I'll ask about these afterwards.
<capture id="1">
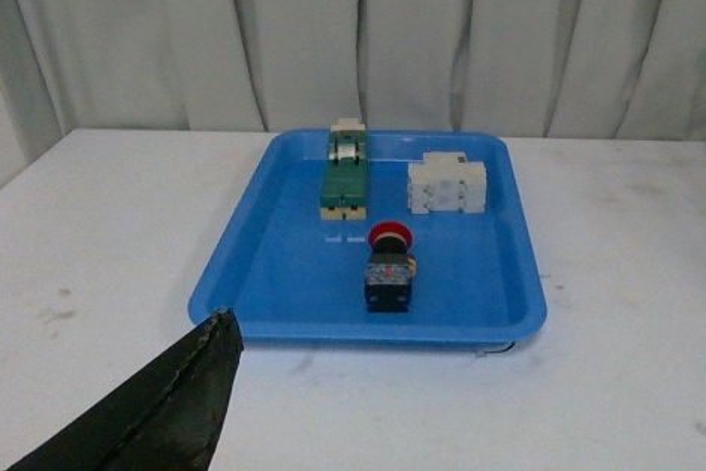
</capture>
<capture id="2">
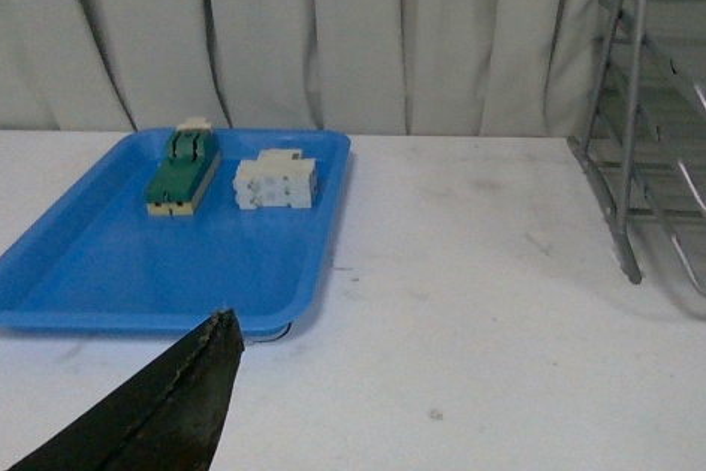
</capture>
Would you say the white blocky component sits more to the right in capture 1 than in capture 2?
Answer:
yes
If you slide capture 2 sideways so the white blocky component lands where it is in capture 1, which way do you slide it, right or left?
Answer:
right
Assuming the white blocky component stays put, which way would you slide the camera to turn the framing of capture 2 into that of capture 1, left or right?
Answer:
left
